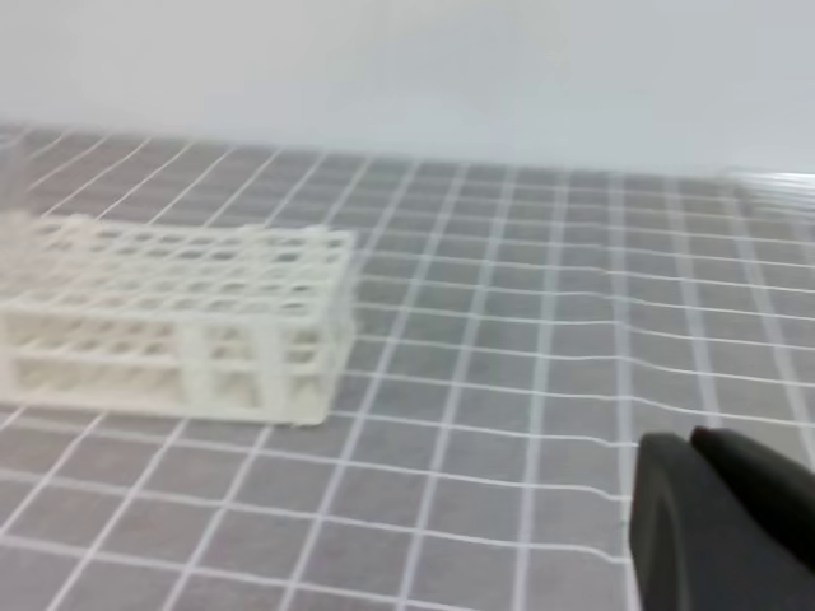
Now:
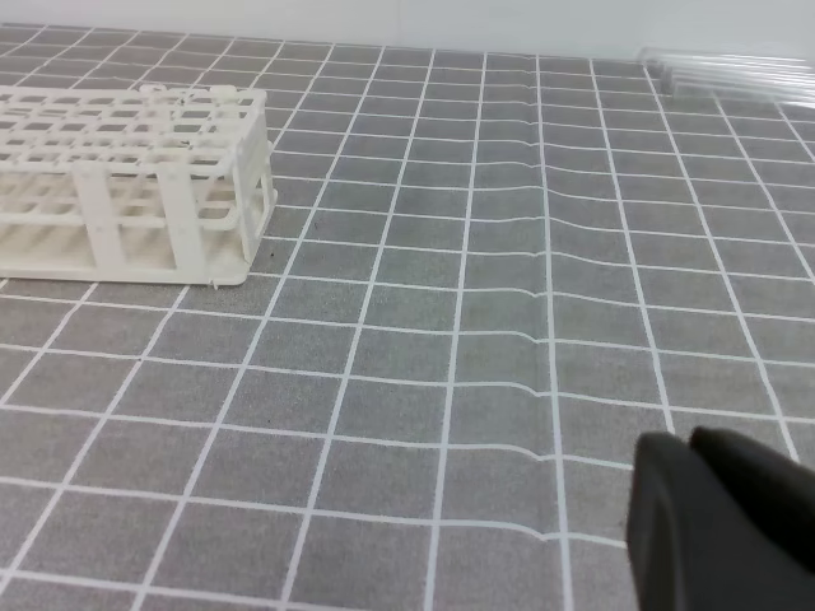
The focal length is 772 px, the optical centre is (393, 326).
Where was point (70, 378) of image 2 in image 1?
[157, 524]
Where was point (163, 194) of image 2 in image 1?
[256, 342]
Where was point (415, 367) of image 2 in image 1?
[491, 525]
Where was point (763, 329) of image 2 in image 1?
out of view
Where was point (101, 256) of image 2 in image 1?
[192, 395]
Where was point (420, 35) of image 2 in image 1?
[498, 152]
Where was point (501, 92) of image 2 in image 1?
[577, 213]
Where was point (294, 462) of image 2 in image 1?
out of view
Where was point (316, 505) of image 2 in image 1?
out of view
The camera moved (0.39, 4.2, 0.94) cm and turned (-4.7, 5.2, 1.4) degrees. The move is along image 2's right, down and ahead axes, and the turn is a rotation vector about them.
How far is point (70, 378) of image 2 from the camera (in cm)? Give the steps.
Match in image 1: (157, 524)
Lens distortion: small
With the camera's turn undone = (157, 524) rotated by (4.7, -5.2, -1.4) degrees = (87, 470)
Parallax in y = 470 - 378 = 92 px
Pixels from centre = 470 - 326 = 144 px
Depth = (focal length × move down - pixels from centre × move ahead) / parallax = (772 × 4.2 - 144 × 0.94) / 92 = (3242.4 - 135.36) / 92 = 3107.04 / 92 = 33.8 cm
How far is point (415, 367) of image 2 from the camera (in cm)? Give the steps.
Match in image 1: (491, 525)
Lens distortion: small
With the camera's turn undone = (491, 525) rotated by (4.7, -5.2, -1.4) degrees = (423, 456)
Parallax in y = 456 - 367 = 89 px
Pixels from centre = 456 - 326 = 130 px
Depth = (focal length × move down - pixels from centre × move ahead) / parallax = (772 × 4.2 - 130 × 0.94) / 89 = (3242.4 - 122.2) / 89 = 3120.2 / 89 = 35.1 cm
